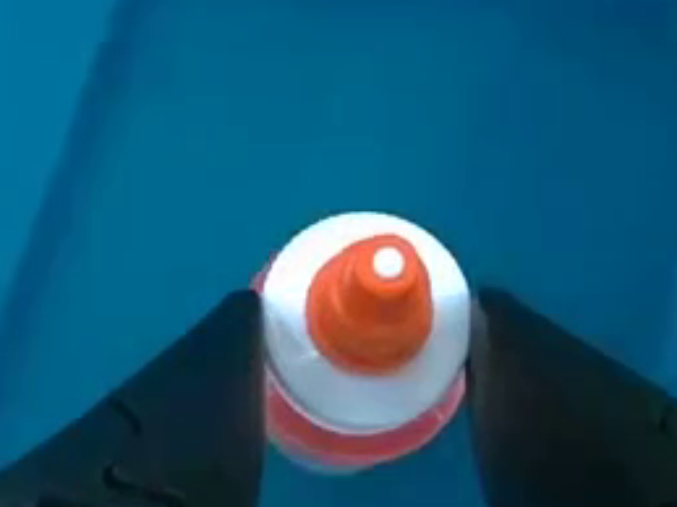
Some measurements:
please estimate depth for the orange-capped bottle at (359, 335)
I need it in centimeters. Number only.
10.1

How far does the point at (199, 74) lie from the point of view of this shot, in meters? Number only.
0.232

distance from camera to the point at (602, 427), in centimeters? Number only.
7.1

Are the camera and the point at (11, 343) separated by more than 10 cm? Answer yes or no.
Yes.

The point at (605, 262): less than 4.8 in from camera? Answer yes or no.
No.

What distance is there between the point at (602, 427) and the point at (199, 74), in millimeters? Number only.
184

